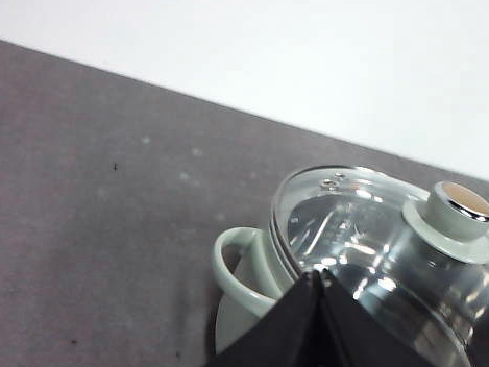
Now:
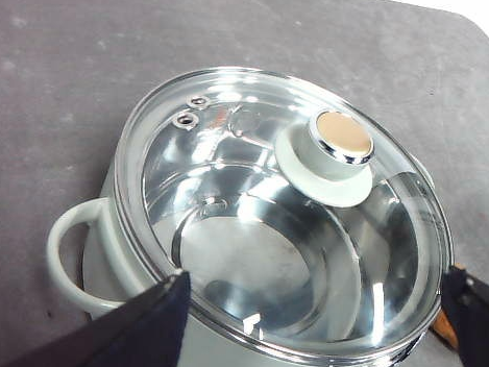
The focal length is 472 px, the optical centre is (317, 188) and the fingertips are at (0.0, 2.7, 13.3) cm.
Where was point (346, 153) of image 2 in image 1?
[471, 211]
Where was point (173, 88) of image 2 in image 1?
[311, 174]
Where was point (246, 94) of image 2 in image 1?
[373, 193]
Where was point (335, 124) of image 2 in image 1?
[459, 191]
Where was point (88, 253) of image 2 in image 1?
[223, 304]
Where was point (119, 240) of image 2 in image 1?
[268, 260]
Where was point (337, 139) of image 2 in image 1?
[463, 201]
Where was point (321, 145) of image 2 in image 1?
[449, 203]
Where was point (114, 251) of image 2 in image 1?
[263, 269]
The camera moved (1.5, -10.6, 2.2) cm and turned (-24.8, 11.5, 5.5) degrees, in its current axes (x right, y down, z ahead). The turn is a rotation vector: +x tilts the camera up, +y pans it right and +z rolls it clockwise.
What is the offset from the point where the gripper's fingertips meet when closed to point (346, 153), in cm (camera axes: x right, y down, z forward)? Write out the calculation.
Match in image 1: (471, 211)
Lens distortion: small
Corrected for the turn = (471, 211) rotated by (24.8, -11.5, -5.5) degrees = (370, -11)
Disparity in y = -11 - 153 = -164 px
Pixels from centre = -11 - 188 = -199 px
Depth = (focal length * move down - pixels from centre * move ahead) / disparity = (472 * (-10.6) - (-199) * 2.2) / (-164) = (-5003.2 - (-437.8)) / (-164) = -4565.4 / (-164) = 27.8 cm
Right of the camera = (x - centre x) * depth / focal length = (346 - 317) * 27.8 / 472 = 1.7 cm
Down from the camera = (y - centre y) * depth / focal length = (153 - 188) * 27.8 / 472 = -2.1 cm
Offset = (right, down, depth) - fingertips = (1.7, -2.1, 27.8) - (0.0, 2.7, 13.3) = (1.7, -4.8, 14.5) cm
Is that point where the fingertips would close? no
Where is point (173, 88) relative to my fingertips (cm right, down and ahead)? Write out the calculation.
Match in image 1: (311, 174)
Lens distortion: small
Corrected for the turn = (311, 174) rotated by (24.8, -11.5, -5.5) degrees = (194, -45)
Disparity in y = -45 - 88 = -133 px
Pixels from centre = -45 - 188 = -233 px
Depth = (focal length * move down - pixels from centre * move ahead) / disparity = (472 * (-10.6) - (-233) * 2.2) / (-133) = (-5003.2 - (-512.6)) / (-133) = -4490.6 / (-133) = 33.8 cm
Right of the camera = (x - centre x) * depth / focal length = (173 - 317) * 33.8 / 472 = -10.3 cm
Down from the camera = (y - centre y) * depth / focal length = (88 - 188) * 33.8 / 472 = -7.2 cm
Offset = (right, down, depth) - fingertips = (-10.3, -7.2, 33.8) - (0.0, 2.7, 13.3) = (-10.3, -9.9, 20.5) cm
Is that point where the fingertips would close? no
